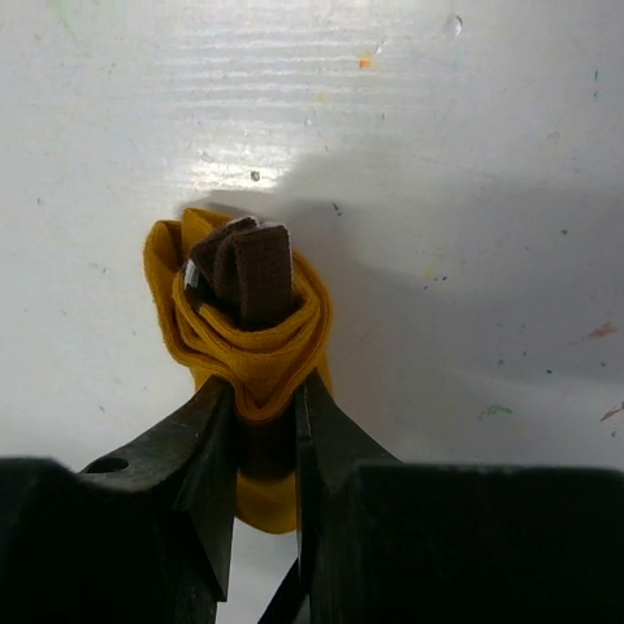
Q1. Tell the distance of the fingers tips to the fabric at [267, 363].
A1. 1.1 inches

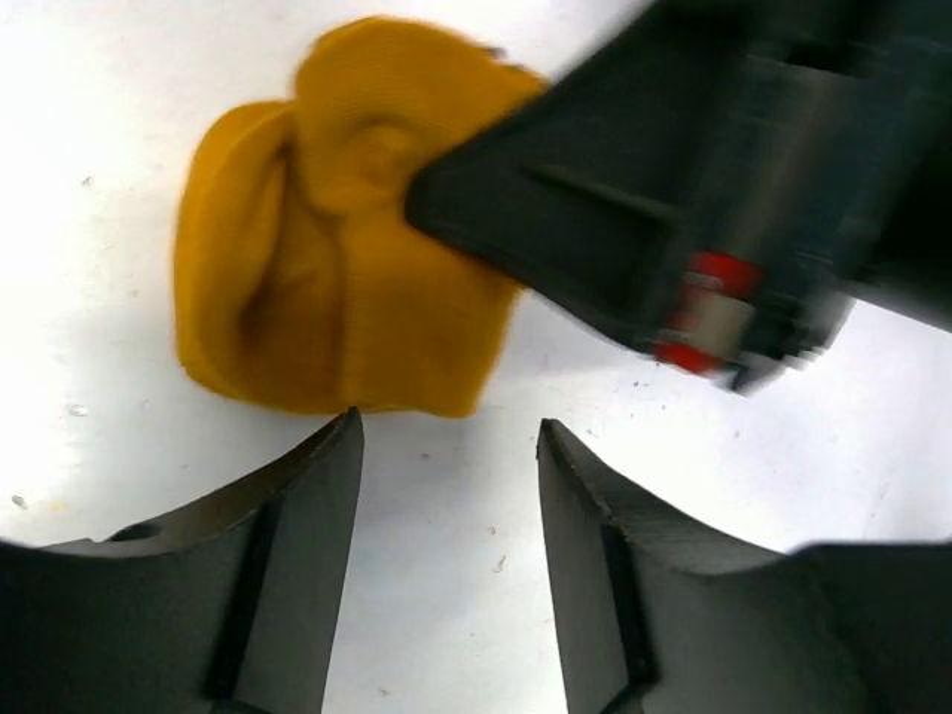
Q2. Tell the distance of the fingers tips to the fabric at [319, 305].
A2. 1.9 inches

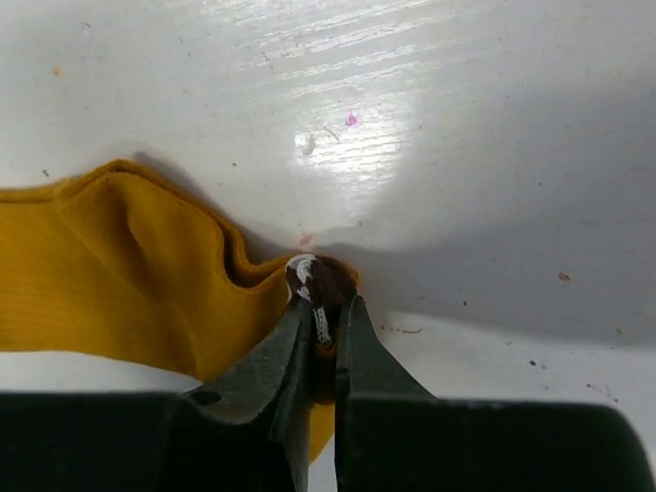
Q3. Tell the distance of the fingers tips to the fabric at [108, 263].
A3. 3.3 inches

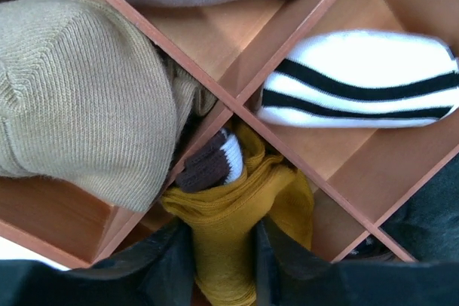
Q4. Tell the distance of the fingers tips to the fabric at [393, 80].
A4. 3.7 inches

